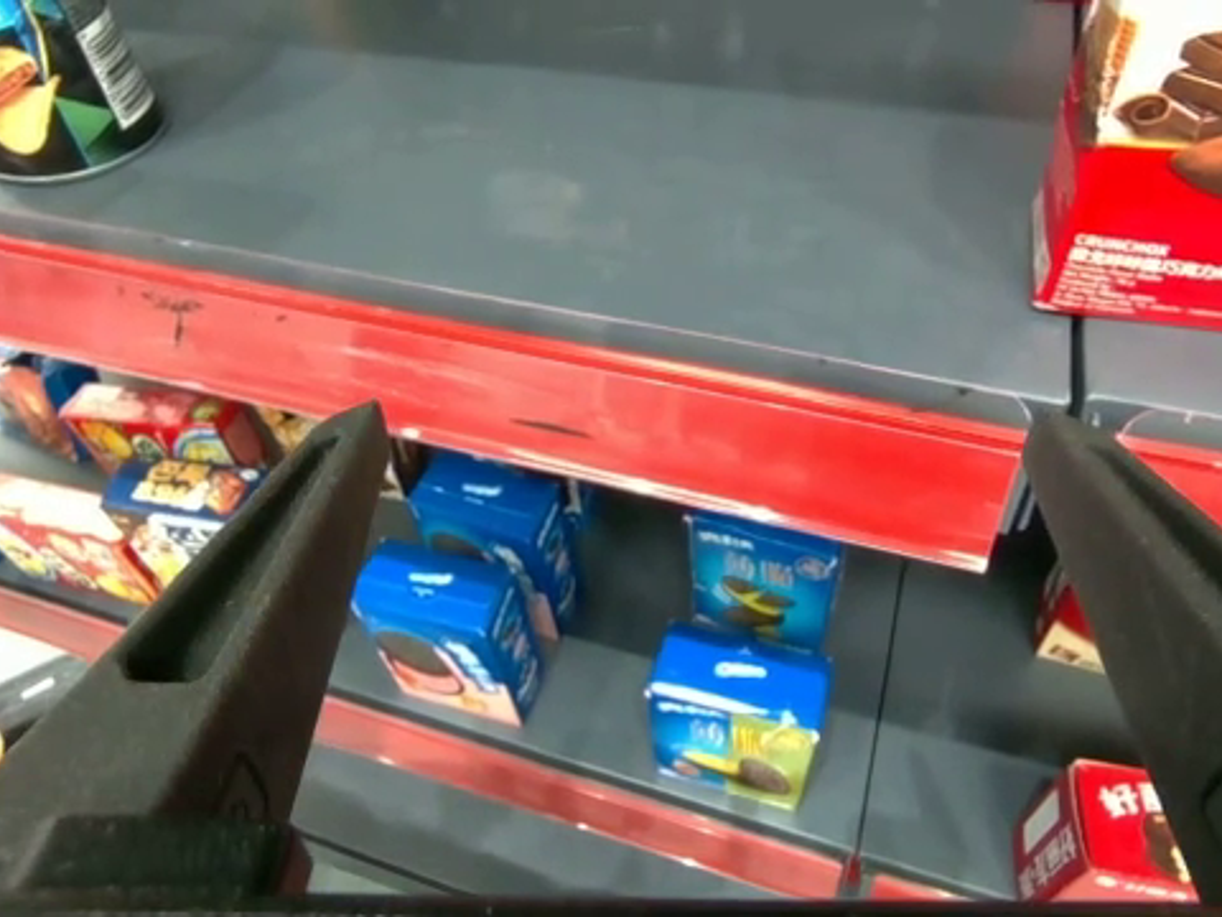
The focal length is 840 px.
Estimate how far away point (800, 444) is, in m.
0.225
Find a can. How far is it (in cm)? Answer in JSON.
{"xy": [26, 64], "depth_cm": 27.4}
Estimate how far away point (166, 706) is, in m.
0.072
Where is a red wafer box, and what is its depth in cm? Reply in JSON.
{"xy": [151, 424], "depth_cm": 65.8}
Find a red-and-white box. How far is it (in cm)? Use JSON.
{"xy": [1095, 844], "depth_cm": 42.0}
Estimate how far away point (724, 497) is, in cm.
24.2
